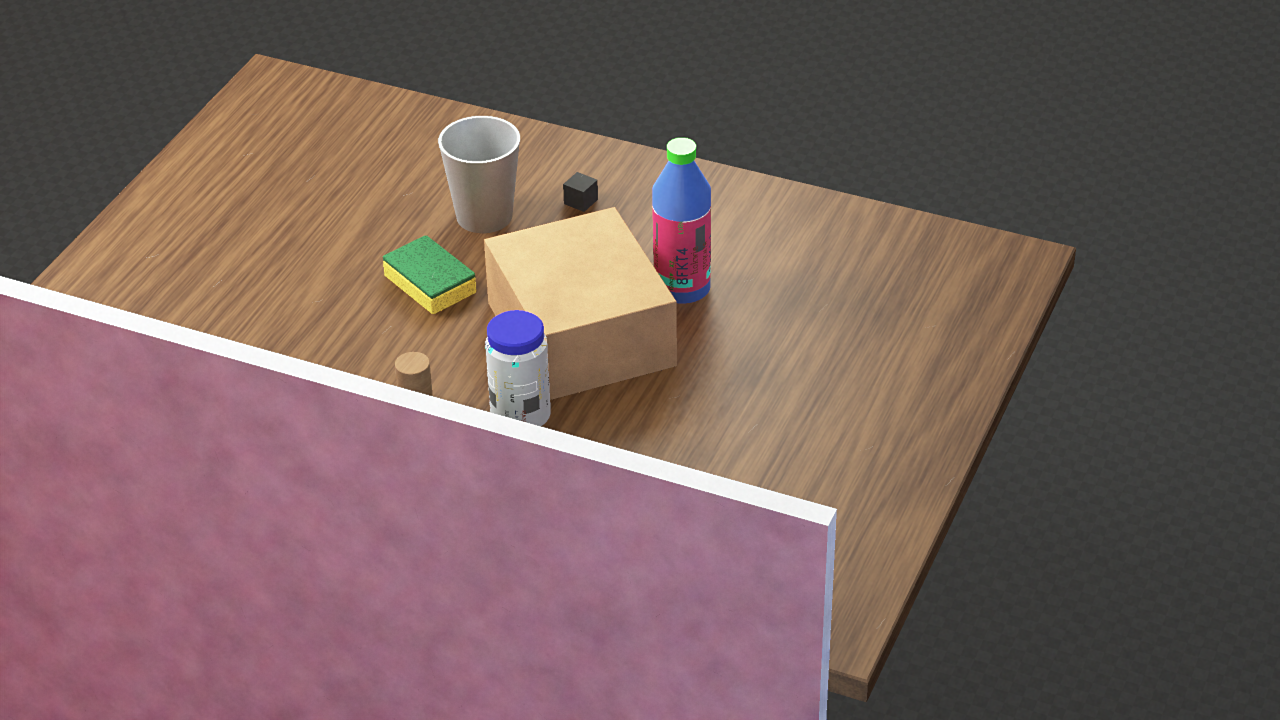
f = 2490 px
the box at [586, 299] observed depth	256 centimetres.
the jar at [518, 367] observed depth	247 centimetres.
depth to the block at [580, 191]	281 centimetres.
Euclidean the jar at [518, 367]–the box at [586, 299]	13 centimetres.
range to the bottle at [682, 224]	262 centimetres.
range to the spot at [268, 273]	274 centimetres.
camera proximity the spot at [306, 365] vs the spot at [691, 240]	The spot at [306, 365].
the spot at [398, 274] distance from lens	271 centimetres.
